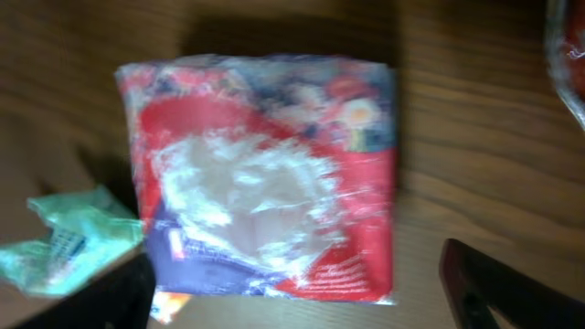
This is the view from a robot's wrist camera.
(1) Depth of point column 294, row 164 from the viewer? Give it in centimetres. Number only.
Solution: 13.1
(2) Depth of point column 105, row 121 from the viewer? Give it in centimetres. Number only.
Solution: 21.0
(3) Depth of point column 519, row 163 from the viewer? Give it in centimetres. Number only.
Solution: 16.9
(4) Depth of point column 14, row 112 from the viewer? Give it in centimetres. Number only.
Solution: 22.2
(5) Depth of point column 193, row 184 from the viewer? Give it in centimetres. Number only.
Solution: 14.2
(6) Depth of point column 55, row 25 from the viewer? Give it in centimetres. Number only.
Solution: 19.6
(7) Please tell me the depth of point column 509, row 164 as seen from the camera. Give it in centimetres. Number only.
Solution: 17.0
